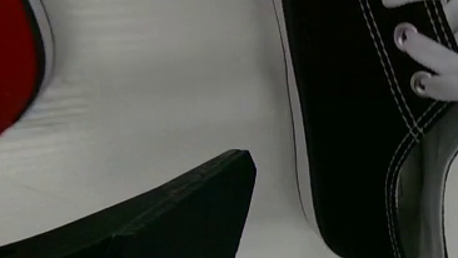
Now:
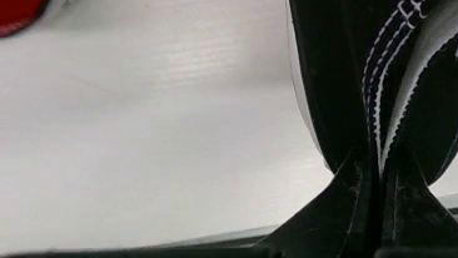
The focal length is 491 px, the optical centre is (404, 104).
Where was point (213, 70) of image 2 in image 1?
[188, 163]
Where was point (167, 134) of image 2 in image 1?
hidden
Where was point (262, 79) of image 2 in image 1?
hidden
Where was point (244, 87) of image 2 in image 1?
hidden
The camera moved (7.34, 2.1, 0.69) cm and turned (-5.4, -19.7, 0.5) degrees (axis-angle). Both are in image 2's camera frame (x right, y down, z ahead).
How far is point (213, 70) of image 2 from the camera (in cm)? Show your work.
In image 1: (188, 163)
Lens distortion: small
Corrected for the turn = (188, 163) rotated by (5.4, 19.7, -0.5) degrees = (370, 114)
Disparity in x = 370 - 213 = 157 px
Pixels from centre = 370 - 404 = -34 px
Depth = (focal length · move right - pixels from centre · move ahead) / disparity = (491 · 7.34 - (-34) · 0.69) / 157 = (3603.94 - (-23.46)) / 157 = 3627.4 / 157 = 23.1 cm
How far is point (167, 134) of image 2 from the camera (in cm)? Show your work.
In image 1: hidden, so can't triangulate
Depth ≈ 24.1 cm
